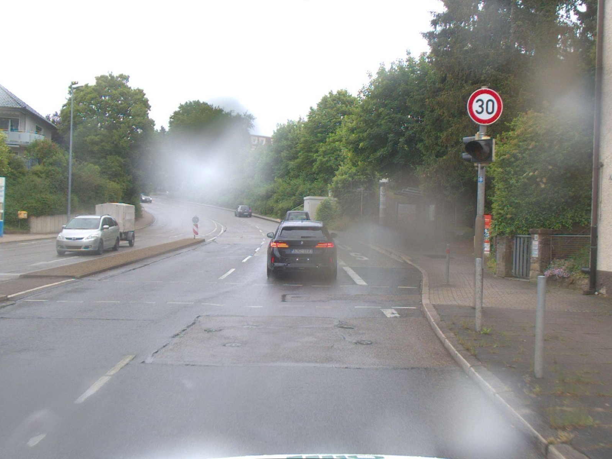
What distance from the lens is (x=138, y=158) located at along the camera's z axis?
5979cm

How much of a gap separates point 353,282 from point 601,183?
6.11 m

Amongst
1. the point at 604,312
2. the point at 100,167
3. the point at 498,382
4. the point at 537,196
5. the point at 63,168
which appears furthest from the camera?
the point at 100,167

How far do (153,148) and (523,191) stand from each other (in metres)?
50.0

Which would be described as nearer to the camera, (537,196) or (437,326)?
(437,326)

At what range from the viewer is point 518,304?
38.3 ft

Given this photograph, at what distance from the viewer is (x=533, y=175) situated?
16.5 meters

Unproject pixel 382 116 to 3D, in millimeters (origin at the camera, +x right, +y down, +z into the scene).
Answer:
(4746, -6708, 38252)

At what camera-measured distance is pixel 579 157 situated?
16.6 metres

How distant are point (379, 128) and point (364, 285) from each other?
27.6 metres

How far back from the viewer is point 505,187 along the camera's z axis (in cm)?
1711

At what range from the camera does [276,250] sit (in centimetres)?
1551

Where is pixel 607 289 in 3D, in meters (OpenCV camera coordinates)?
(6.16, 1.17, 12.65)

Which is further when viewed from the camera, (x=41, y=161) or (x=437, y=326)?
(x=41, y=161)

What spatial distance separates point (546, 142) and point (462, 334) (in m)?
10.5

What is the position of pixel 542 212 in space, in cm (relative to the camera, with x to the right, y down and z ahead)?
(621, -43, 1619)

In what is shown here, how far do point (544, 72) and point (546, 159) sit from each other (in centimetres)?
701

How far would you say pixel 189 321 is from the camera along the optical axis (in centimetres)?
982

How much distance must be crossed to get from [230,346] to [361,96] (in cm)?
3786

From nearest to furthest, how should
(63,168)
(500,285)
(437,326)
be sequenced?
(437,326)
(500,285)
(63,168)

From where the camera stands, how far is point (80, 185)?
48.6 metres

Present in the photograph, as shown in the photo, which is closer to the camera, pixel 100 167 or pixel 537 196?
pixel 537 196

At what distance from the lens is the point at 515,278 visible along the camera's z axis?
54.2ft
